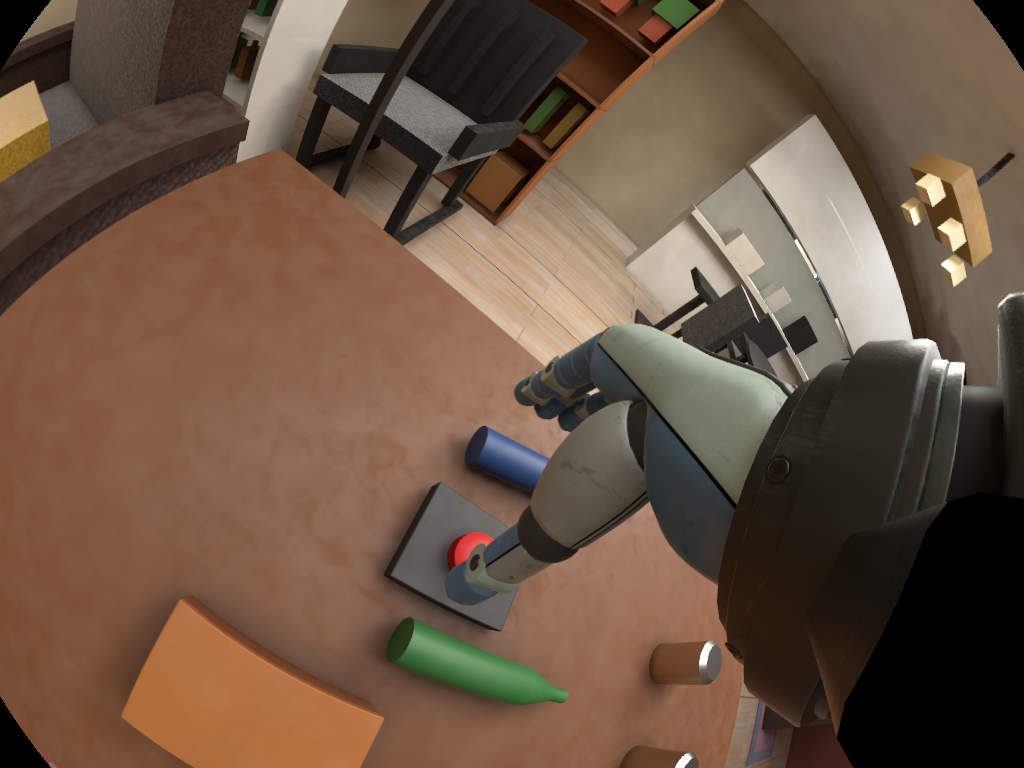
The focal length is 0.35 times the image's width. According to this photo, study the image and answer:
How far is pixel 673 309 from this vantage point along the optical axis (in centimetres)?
349.9

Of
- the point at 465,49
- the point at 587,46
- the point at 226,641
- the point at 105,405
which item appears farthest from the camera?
the point at 587,46

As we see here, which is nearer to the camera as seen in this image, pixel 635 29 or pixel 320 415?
pixel 320 415

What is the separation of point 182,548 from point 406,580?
205mm

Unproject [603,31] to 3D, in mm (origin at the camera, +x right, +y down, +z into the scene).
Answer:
(558, -2148, 1403)

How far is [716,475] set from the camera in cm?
5.1

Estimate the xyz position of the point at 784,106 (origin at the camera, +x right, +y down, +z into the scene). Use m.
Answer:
(2.925, -2.979, 2.256)

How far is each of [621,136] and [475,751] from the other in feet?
14.888

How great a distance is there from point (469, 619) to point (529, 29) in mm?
2109

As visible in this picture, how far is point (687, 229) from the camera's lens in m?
2.907

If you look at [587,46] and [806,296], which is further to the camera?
[806,296]

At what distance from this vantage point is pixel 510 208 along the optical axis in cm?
216.8

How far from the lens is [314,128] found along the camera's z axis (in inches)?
47.53

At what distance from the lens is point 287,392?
313mm

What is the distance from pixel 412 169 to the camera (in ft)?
6.689

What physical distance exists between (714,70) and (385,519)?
14.980 feet

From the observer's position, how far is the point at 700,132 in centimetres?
289.1

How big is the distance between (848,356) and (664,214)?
287.7 centimetres

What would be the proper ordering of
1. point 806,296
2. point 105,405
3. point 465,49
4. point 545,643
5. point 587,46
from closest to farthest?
point 105,405, point 545,643, point 465,49, point 587,46, point 806,296

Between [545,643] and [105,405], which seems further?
[545,643]

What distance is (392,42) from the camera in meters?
2.291

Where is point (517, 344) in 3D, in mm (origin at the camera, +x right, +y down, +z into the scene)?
(8, -61, 555)

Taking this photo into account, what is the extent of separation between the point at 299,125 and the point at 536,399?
2569 mm
